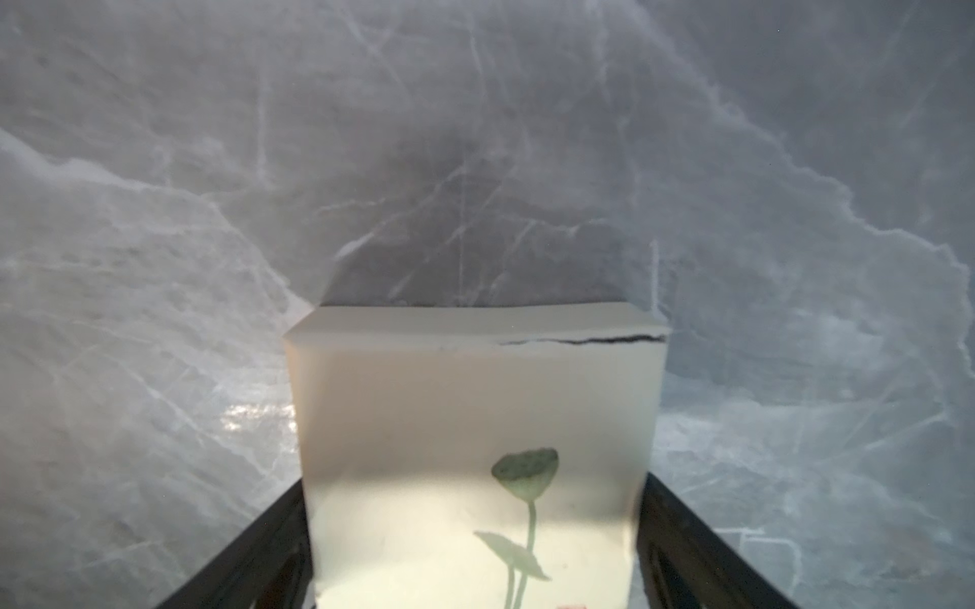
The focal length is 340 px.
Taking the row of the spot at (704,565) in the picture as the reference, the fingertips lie above it.
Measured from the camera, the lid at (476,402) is 0.080 m away.
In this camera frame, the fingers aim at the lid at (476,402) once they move up.
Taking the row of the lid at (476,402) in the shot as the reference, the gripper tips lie below it.
